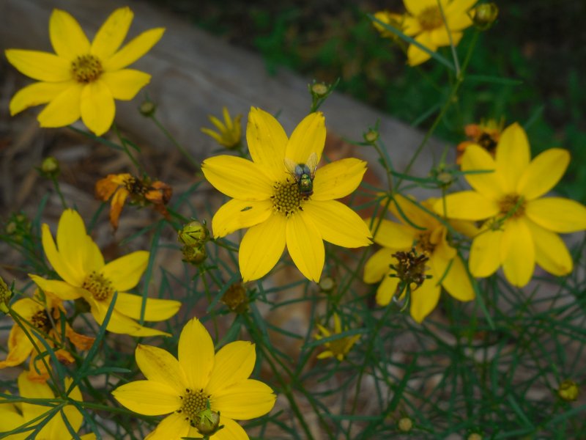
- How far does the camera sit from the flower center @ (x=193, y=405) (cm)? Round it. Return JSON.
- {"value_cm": 29}
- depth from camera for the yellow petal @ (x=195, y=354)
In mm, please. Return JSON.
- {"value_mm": 288}
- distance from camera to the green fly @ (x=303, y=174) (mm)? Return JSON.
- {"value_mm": 290}
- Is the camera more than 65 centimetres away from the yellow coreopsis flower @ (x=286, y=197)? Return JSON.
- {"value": false}
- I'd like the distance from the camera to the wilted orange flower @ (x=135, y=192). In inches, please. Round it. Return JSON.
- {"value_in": 12}
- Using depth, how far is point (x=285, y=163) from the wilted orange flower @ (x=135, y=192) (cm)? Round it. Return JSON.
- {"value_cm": 5}
